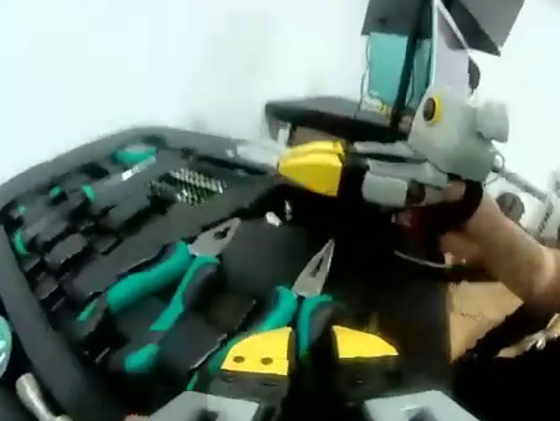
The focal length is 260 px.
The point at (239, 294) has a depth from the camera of 15.7 cm.
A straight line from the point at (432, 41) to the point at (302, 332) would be 45.2 cm long.
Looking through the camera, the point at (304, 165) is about 19.5 cm away.
